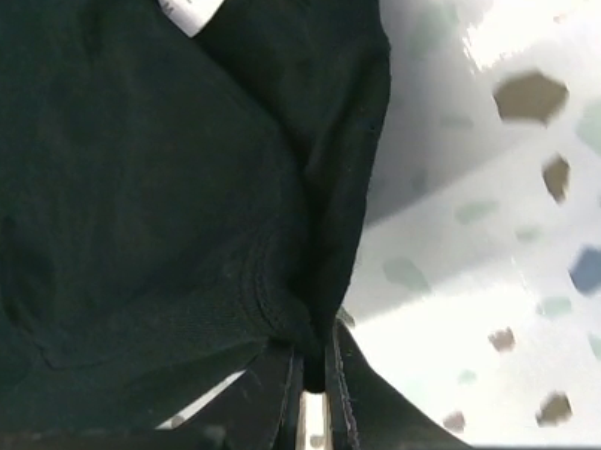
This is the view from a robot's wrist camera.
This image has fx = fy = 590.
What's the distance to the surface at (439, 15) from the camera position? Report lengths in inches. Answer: 7.3 in
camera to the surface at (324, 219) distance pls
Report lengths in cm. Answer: 18.4 cm
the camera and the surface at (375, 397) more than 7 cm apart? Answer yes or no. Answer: yes
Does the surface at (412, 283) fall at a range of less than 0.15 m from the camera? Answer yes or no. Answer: no
